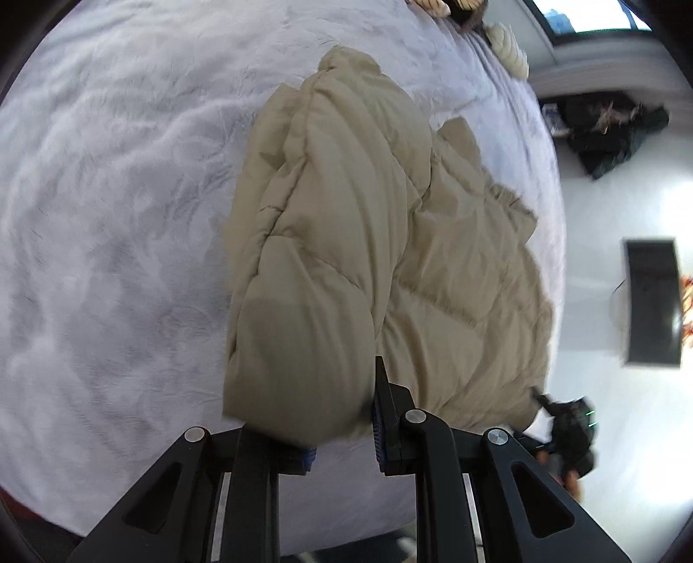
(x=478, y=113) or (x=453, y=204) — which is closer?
(x=453, y=204)

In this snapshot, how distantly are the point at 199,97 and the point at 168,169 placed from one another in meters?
0.07

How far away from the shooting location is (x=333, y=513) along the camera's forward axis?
0.19 meters

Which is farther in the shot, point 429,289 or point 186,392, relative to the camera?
point 429,289

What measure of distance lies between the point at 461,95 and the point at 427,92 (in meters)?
0.14

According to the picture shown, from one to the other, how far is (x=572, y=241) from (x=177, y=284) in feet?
6.44

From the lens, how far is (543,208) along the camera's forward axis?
64.2cm

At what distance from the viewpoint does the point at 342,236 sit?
9.4cm

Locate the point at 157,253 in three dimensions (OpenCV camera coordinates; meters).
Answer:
(-0.123, -0.027, 0.140)

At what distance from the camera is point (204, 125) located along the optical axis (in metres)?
0.15

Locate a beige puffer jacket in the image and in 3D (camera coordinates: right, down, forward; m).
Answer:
(347, 225), at (0.000, -0.026, 0.095)

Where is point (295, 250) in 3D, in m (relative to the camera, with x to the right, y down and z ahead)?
(-0.018, -0.015, 0.086)

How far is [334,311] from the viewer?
0.09 metres

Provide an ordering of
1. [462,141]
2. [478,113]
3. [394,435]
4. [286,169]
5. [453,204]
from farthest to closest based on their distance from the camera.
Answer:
[478,113], [462,141], [453,204], [286,169], [394,435]

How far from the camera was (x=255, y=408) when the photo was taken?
2.77 inches

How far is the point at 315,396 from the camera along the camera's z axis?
7.7 cm

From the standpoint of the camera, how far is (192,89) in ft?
0.47

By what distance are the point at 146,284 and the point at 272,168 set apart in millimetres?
108

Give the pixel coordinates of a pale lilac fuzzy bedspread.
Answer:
(108, 195)
